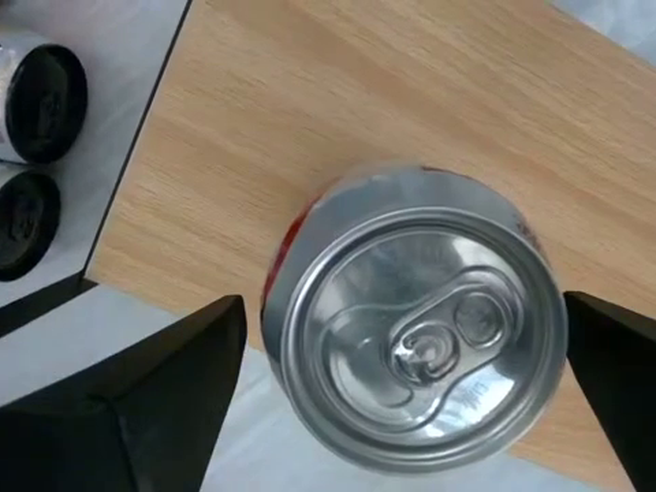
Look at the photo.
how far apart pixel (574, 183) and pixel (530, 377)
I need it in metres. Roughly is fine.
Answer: about 0.13 m
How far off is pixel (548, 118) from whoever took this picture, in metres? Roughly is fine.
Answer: about 0.19 m
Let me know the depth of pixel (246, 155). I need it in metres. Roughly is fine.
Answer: about 0.19 m
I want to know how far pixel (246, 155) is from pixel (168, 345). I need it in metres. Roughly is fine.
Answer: about 0.12 m
